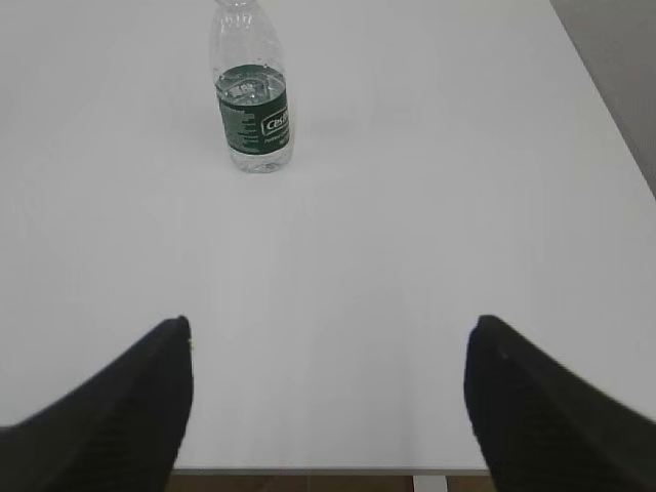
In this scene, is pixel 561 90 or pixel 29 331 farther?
pixel 561 90

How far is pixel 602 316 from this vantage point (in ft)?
1.179

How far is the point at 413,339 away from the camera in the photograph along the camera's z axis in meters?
0.353

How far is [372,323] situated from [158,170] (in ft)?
0.821

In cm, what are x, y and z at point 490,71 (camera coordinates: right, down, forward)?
(17.3, -16.8, 54.8)

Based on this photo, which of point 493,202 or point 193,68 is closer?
point 493,202

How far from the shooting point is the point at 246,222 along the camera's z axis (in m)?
0.427

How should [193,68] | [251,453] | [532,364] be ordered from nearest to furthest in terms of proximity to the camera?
1. [532,364]
2. [251,453]
3. [193,68]

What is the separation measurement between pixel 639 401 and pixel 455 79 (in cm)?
35.2

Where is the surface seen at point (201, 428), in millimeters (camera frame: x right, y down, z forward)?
(-82, 127, 319)

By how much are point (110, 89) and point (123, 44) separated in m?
0.087

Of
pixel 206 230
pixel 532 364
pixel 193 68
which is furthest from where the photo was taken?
pixel 193 68

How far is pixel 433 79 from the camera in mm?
542

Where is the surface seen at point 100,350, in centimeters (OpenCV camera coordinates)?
(-16.0, 8.6, 35.3)

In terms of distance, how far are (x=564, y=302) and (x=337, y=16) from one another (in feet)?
1.446

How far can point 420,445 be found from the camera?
0.309 meters

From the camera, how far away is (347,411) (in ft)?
1.061

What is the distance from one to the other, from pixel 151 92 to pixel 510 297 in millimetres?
418

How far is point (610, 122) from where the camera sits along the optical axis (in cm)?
48.8

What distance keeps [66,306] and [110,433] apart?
34.5 cm

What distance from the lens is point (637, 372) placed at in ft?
1.092

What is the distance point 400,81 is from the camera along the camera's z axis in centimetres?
54.3

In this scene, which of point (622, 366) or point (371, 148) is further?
point (371, 148)
